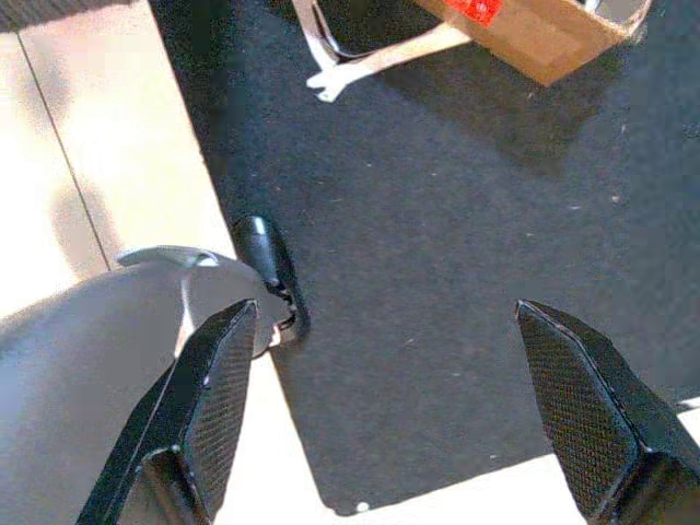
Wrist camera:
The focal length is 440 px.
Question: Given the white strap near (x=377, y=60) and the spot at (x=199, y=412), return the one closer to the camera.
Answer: The spot at (x=199, y=412) is the nearer one.

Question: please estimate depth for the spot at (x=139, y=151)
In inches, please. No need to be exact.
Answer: 24in.

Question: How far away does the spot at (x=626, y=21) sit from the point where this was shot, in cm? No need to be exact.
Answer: The depth is 46cm.

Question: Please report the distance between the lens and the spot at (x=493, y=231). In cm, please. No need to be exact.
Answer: Depth: 62cm.

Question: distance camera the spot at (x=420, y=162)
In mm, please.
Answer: Roughly 596mm from the viewpoint.

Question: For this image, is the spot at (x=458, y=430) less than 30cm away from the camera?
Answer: no

